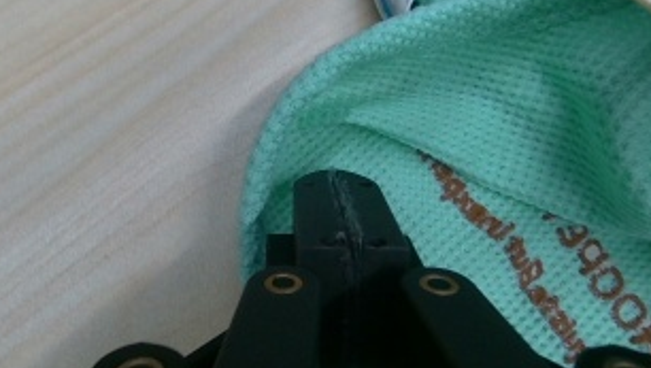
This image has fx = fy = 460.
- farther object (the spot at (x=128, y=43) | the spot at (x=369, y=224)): The spot at (x=128, y=43)
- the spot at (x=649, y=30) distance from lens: 4.9 in
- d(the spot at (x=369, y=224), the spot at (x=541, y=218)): 1.7 in
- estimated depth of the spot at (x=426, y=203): 4.0 in
